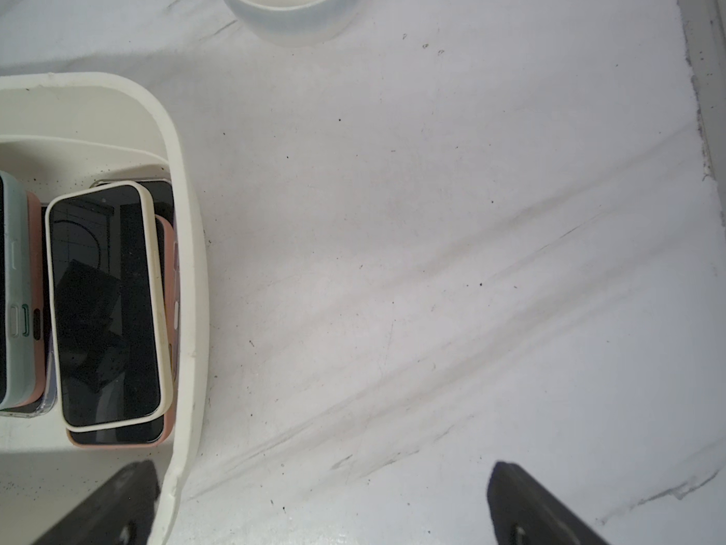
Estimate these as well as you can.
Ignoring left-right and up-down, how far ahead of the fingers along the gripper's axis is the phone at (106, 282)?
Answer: 0.15 m.
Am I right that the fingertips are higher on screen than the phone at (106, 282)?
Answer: No.
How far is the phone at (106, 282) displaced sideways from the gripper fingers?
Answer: Left by 0.15 m.
